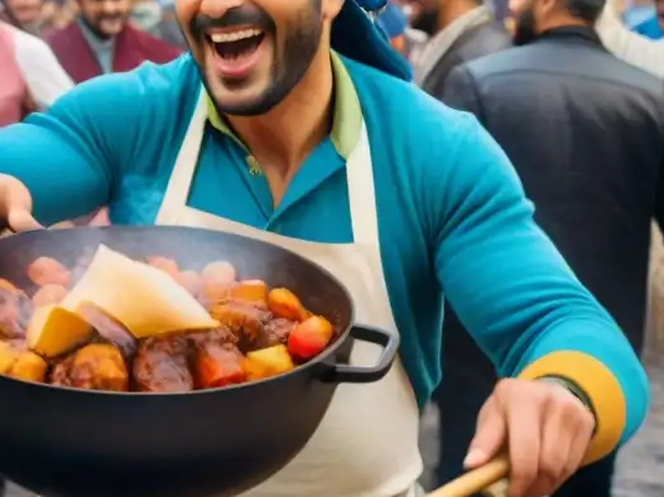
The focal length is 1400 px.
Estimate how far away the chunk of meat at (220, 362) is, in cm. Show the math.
Edge pixels: (193, 365), (245, 365)
Physical span: about 5.6 cm
Span in the image = 245 - 193 = 52 px
Distance = focal length * physical span / span in the image = 1400 * 5.6 / 52 = 150.8 cm
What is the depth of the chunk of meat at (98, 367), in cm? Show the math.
Edge pixels: (67, 374), (129, 374)
Physical span: about 6.6 cm
Span in the image = 129 - 67 = 62 px
Distance = focal length * physical span / span in the image = 1400 * 6.6 / 62 = 149.0 cm
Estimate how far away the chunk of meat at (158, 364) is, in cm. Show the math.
Edge pixels: (130, 371), (191, 371)
Physical span: about 6.6 cm
Span in the image = 191 - 130 = 61 px
Distance = focal length * physical span / span in the image = 1400 * 6.6 / 61 = 151.5 cm
